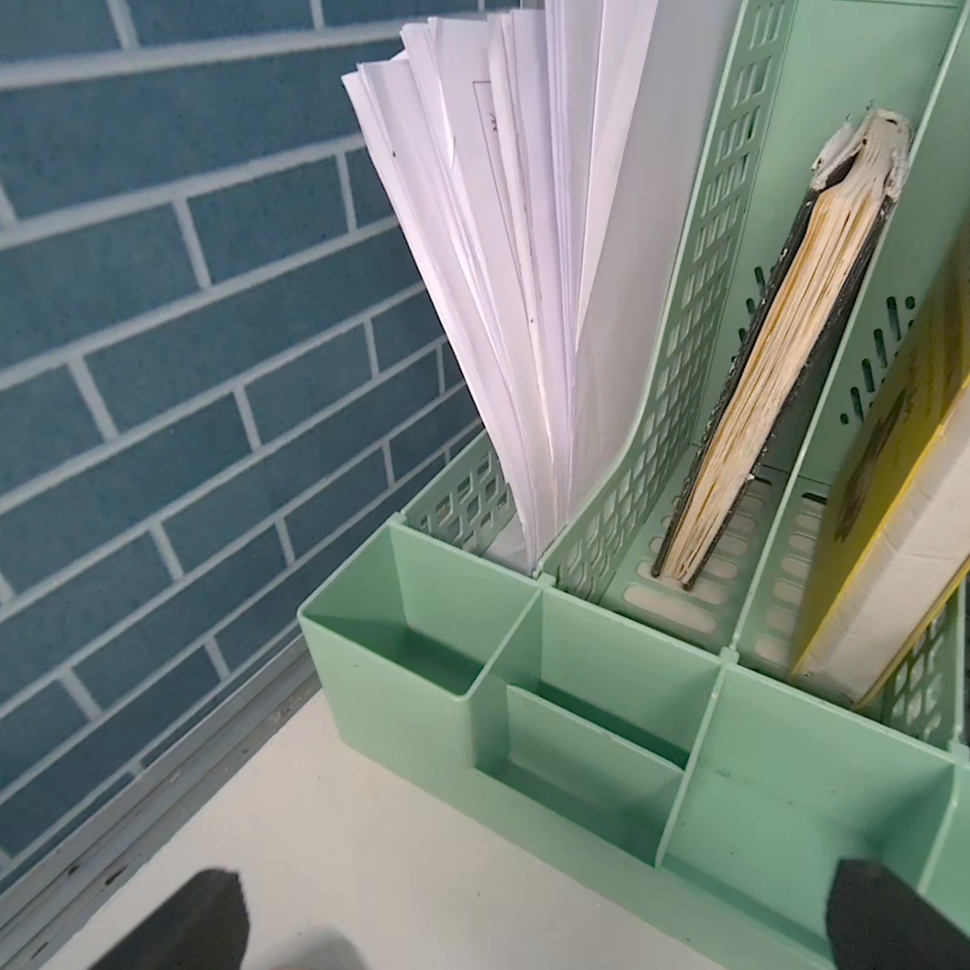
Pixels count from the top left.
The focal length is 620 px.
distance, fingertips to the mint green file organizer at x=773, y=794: 0.20 m
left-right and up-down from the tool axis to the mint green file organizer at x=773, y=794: right 0.10 m, down 0.12 m
